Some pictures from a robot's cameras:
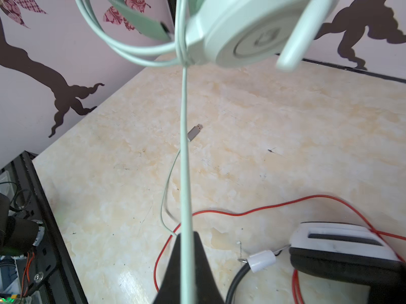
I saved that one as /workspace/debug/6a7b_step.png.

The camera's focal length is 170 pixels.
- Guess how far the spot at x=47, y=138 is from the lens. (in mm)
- Somewhere near 543 millimeters.
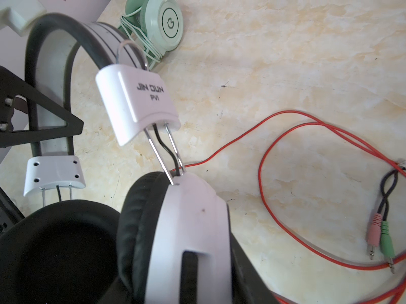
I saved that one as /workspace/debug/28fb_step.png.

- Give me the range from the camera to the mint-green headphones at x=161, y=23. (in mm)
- About 334 millimeters.
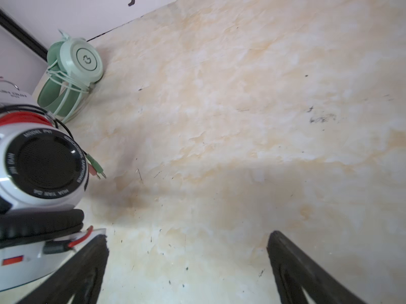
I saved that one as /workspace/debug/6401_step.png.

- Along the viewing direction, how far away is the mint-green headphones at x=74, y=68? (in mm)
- The depth is 367 millimeters.
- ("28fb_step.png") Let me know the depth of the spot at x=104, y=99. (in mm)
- It's about 66 millimeters away.
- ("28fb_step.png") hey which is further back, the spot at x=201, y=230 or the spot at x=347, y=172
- I'd go with the spot at x=347, y=172.
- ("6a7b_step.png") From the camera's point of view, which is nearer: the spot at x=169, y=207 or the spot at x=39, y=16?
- Should be the spot at x=169, y=207.
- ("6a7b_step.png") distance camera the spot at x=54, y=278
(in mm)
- Looks like 306 millimeters.
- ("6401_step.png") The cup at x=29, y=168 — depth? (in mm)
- Estimated at 137 millimeters.
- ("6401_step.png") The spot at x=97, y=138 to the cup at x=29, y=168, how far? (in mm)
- 227 millimeters
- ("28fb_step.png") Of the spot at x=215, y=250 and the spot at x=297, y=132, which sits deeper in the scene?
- The spot at x=297, y=132, I'd say.
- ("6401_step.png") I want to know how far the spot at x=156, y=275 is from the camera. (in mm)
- 211 millimeters.
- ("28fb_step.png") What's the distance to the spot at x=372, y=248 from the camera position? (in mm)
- Around 217 millimeters.
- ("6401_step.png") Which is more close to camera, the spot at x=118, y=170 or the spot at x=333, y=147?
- It looks like the spot at x=333, y=147 is nearer.
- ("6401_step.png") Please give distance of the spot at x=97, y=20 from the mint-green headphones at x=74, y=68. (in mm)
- I'd say 316 millimeters.
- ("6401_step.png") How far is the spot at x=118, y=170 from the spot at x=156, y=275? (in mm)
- Straight line: 168 millimeters.
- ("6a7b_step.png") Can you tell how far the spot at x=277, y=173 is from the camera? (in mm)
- Its depth is about 344 millimeters.
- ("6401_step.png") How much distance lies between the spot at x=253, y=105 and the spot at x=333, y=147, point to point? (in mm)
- Best guess: 106 millimeters.
